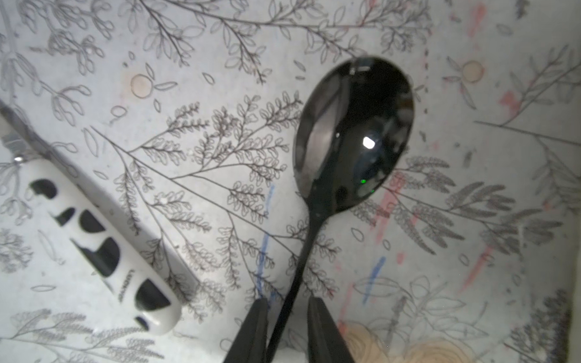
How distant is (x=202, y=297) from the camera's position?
9.6 cm

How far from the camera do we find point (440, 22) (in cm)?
8.8

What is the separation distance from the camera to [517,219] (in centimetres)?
9.4

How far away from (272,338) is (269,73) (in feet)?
0.35

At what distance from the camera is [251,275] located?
0.312 feet

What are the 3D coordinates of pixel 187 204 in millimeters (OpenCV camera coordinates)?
(-44, 9, 93)

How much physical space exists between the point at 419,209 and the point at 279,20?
9.2 centimetres

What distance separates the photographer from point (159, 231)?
0.09m

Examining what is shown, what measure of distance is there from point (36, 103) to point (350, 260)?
14.5 cm

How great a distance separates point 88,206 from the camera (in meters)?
0.09

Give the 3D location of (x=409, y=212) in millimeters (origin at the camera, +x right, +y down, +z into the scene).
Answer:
(51, 12, 94)

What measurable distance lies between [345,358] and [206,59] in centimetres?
10.9

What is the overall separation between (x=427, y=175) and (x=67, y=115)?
0.15 meters

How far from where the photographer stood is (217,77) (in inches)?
3.52

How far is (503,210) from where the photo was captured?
0.09 m

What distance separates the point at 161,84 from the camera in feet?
0.29

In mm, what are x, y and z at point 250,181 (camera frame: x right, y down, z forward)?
(-17, 0, 92)

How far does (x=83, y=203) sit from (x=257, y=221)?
6.9 centimetres
